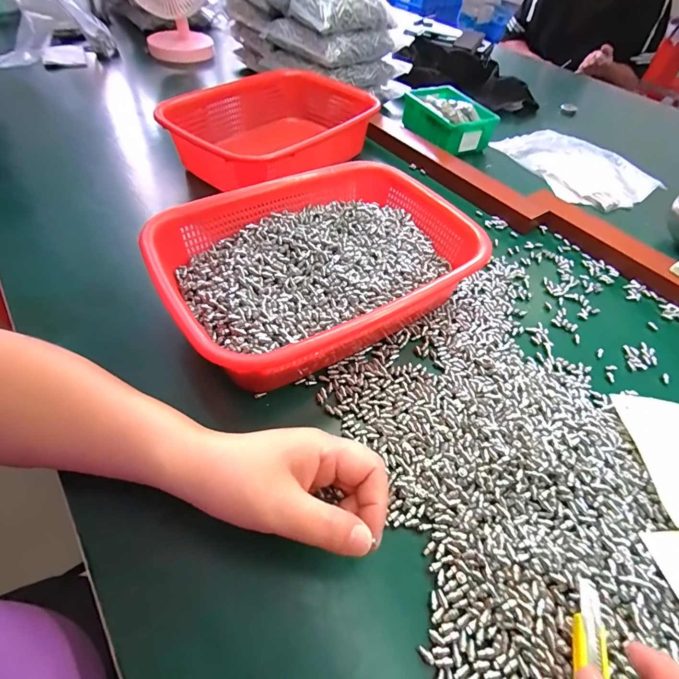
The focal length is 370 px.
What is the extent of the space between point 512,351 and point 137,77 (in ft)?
2.974

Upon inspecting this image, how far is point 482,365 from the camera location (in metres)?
0.341

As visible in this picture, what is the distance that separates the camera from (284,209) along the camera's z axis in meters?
0.409

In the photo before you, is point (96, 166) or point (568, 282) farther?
point (96, 166)

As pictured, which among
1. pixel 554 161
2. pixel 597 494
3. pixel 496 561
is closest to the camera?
pixel 496 561

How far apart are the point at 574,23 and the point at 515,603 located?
2.036 meters

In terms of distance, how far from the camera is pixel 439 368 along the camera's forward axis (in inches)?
13.33

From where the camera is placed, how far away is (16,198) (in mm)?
499

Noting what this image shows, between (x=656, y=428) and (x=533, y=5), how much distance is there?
1.963 metres

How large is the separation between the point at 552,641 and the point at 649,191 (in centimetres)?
62.1

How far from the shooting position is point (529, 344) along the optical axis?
0.368 metres

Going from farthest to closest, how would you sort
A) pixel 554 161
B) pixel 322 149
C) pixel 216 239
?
pixel 554 161 → pixel 322 149 → pixel 216 239

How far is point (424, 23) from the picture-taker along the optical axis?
45.63 inches

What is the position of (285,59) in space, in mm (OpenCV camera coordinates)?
(-100, -517, 684)

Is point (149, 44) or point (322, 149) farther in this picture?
point (149, 44)

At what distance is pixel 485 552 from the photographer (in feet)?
0.782

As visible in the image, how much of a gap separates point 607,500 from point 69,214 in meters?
0.676

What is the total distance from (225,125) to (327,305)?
42.6cm

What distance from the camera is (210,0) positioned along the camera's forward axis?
88.9 centimetres

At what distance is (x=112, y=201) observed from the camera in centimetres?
48.9

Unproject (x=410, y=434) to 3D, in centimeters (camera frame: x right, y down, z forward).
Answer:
(5.7, 7.6, 29.5)

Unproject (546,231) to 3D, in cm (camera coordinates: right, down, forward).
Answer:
(27.3, -14.2, 48.9)

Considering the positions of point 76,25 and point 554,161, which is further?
point 76,25
